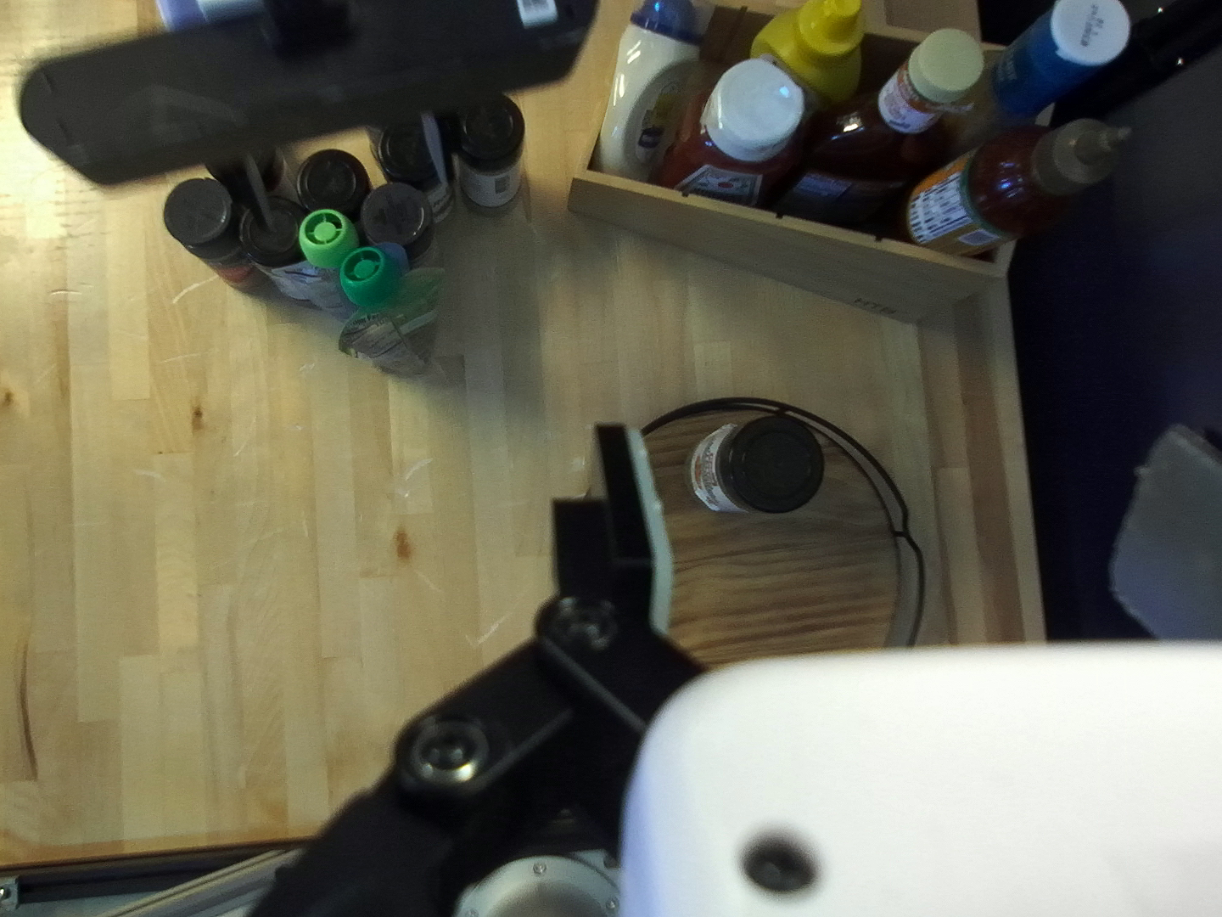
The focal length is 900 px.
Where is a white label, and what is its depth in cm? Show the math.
Location: (730, 186)
Endpoints: (686, 177), (758, 190)
Apparent size = sqrt((758 - 686)**2 + (190 - 177)**2) = 73 px
True size ~ 4.7 cm
Distance from the camera = focal length * true size / apparent size = 900 * 4.7 / 73 = 57.9 cm
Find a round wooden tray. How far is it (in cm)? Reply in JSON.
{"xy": [787, 577], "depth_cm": 62.0}
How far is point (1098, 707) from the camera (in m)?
0.075
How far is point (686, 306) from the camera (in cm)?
65.8
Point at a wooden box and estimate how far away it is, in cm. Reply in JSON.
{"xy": [860, 268], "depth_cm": 58.9}
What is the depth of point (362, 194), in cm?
54.9
